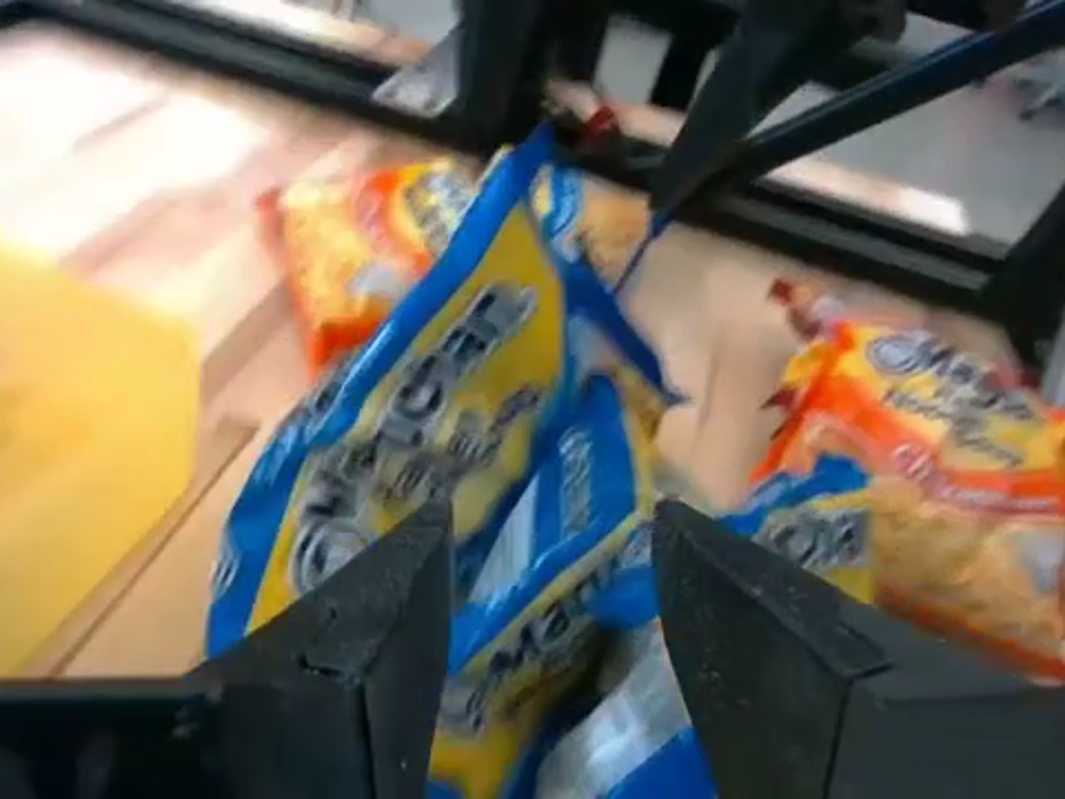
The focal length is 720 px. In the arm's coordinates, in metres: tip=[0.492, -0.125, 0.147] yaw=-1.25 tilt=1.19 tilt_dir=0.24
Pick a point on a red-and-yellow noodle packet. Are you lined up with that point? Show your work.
Red-and-yellow noodle packet: pixel (968, 453)
Where the gripper would land if lowered straight down: (474, 717)
Error right in the picture ≈ 0.200 m
Error up in the picture ≈ 0.129 m
Picture right, in the arm's axes = (cos(yaw), sin(yaw)) = (cos(-1.25), sin(-1.25)) = (0.315, -0.949)
Picture up, in the arm's axes = (-sin(yaw), cos(yaw)) = (0.949, 0.315)
Move = error right * picture right + error up * picture up = 0.200 * (0.315, -0.949) + 0.129 * (0.949, 0.315) = (0.185, -0.149) m
Target = tip + move = (0.492, -0.125) + (0.185, -0.149) = (0.677, -0.274) m
Distance to move = sqrt(0.185^2 + (-0.149)^2) = 0.238 m
Lined up (within 0.02 m)? 0.238 >= 0.02, so no
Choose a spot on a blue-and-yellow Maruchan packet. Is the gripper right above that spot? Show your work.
Blue-and-yellow Maruchan packet: pixel (524, 640)
Where the gripper would land if lowered straight down: (474, 717)
Error right in the picture ≈ 0.010 m
Error up in the picture ≈ 0.015 m
Picture right, in the arm's axes = (cos(yaw), sin(yaw)) = (cos(-1.25), sin(-1.25)) = (0.315, -0.949)
Picture up, in the arm's axes = (-sin(yaw), cos(yaw)) = (0.949, 0.315)
Move = error right * picture right + error up * picture up = 0.010 * (0.315, -0.949) + 0.015 * (0.949, 0.315) = (0.017, -0.005) m
Target = tip + move = (0.492, -0.125) + (0.017, -0.005) = (0.509, -0.130) m
Distance to move = sqrt(0.017^2 + (-0.005)^2) = 0.018 m
Lined up (within 0.02 m)? 0.018 < 0.02, so yes
